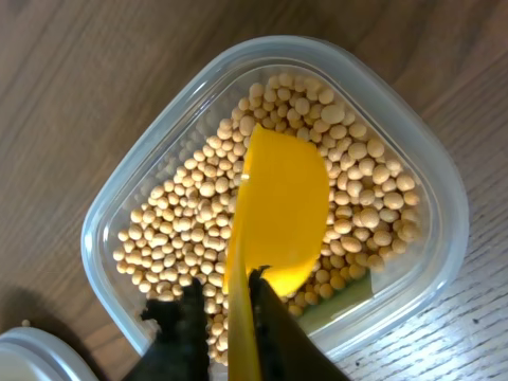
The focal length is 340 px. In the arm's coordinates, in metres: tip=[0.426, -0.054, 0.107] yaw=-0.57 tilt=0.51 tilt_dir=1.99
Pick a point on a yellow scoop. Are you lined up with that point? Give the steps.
Yellow scoop: pixel (280, 206)
Going straight down, the gripper lands at: (302, 219)
Offset right in the image ≈ 0.007 m, after correcting for the viewing angle (in raw pixels, the point is left of the landing spot)
Offset up in the image ≈ 0.024 m
Image right, in the arm's axes = (cos(yaw), sin(yaw)) = (cos(-0.57), sin(-0.57)) = (0.842, -0.540)
Image up, in the arm's axes = (-sin(yaw), cos(yaw)) = (0.540, 0.842)
Move = offset right * image right + offset up * image up = 0.007 * (0.842, -0.540) + 0.024 * (0.540, 0.842) = (0.019, 0.016) m
Goal = tip + move = (0.426, -0.054) + (0.019, 0.016) = (0.445, -0.038) m
Distance to move = sqrt(0.019^2 + 0.016^2) = 0.025 m
Lined up (within 0.02 m)? 0.025 >= 0.02, so no
